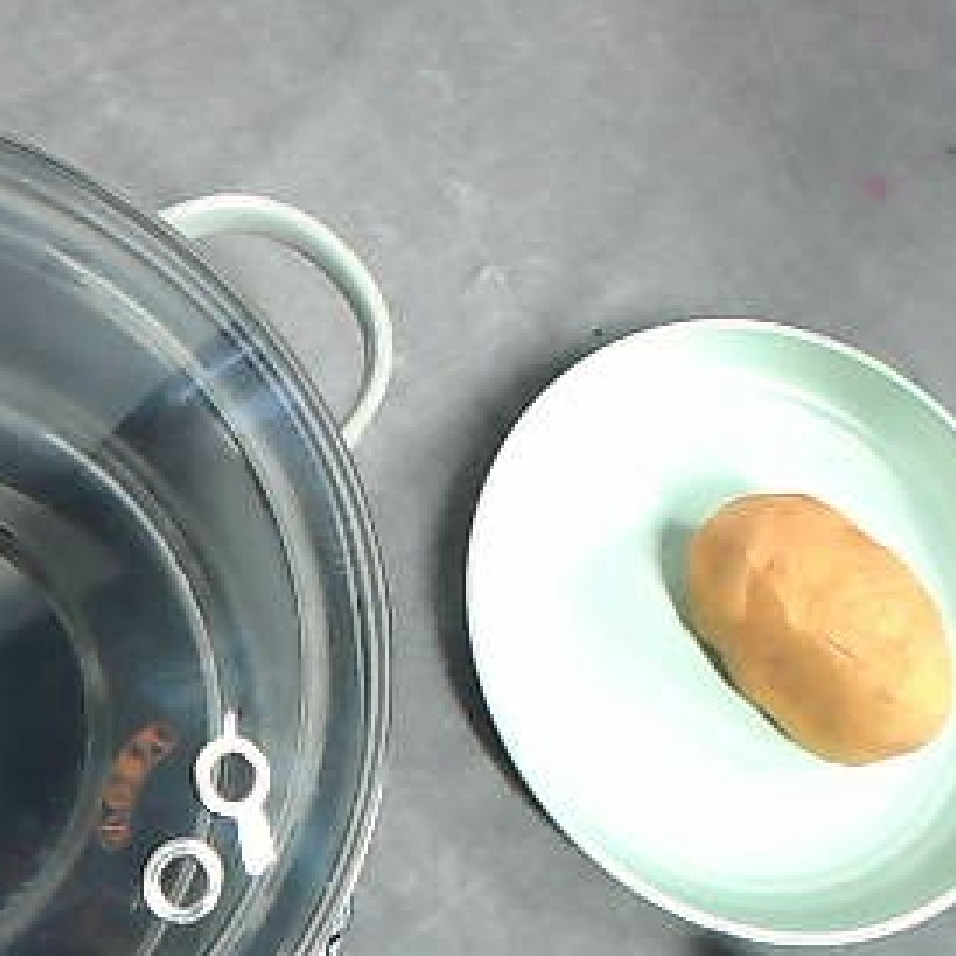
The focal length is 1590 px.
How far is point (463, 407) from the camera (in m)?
0.52
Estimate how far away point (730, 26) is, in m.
0.59
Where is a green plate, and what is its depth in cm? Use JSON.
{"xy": [751, 838], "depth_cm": 50.2}
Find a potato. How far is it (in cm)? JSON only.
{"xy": [828, 635], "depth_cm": 47.1}
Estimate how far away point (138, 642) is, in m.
0.43
